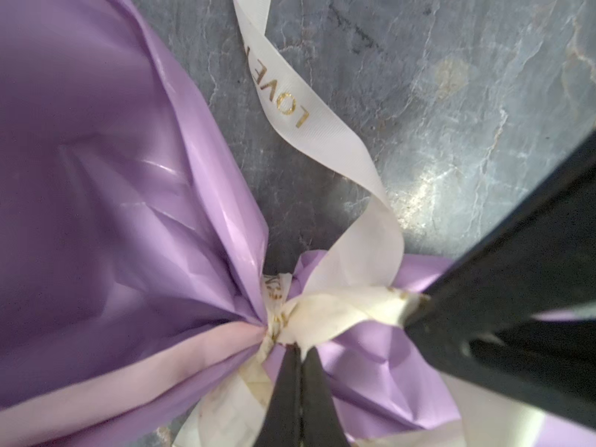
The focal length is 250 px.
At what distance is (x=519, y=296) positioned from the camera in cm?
4.6

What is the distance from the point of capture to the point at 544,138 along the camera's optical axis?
0.15 metres

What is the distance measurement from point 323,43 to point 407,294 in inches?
4.91

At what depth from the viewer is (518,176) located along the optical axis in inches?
5.89

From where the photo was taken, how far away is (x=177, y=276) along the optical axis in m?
0.09

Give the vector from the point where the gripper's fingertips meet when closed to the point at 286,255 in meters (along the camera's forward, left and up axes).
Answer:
(0.052, 0.005, 0.032)

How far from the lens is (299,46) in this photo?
0.432 ft

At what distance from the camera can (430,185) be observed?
0.482 feet

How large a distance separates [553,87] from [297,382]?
199mm

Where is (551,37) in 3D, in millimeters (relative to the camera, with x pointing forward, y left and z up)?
(139, -141, 97)

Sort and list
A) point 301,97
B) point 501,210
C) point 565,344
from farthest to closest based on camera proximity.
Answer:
point 501,210
point 301,97
point 565,344

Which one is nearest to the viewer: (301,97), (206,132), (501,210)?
(206,132)

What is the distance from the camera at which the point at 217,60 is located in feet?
0.43

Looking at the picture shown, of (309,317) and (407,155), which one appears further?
(407,155)

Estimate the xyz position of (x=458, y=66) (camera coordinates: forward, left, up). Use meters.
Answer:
(0.138, -0.088, 0.081)

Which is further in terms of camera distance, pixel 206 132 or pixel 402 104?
pixel 402 104

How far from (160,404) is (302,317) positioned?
2.28 inches

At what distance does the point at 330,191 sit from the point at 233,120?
0.211ft

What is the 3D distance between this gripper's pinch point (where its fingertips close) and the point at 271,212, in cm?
7.5

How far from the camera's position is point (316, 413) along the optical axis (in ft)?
0.21

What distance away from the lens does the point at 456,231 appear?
0.15 meters

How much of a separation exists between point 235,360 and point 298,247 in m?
0.07

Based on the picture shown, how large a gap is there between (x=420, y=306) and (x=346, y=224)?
0.265ft

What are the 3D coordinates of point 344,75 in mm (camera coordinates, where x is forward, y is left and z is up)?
(135, -25, 75)

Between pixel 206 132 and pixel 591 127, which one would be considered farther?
pixel 591 127

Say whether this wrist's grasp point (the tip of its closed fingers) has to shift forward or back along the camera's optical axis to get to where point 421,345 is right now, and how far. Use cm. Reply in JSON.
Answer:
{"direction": "back", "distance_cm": 2.5}

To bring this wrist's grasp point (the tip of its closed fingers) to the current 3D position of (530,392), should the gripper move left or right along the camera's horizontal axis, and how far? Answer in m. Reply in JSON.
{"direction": "right", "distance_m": 0.052}
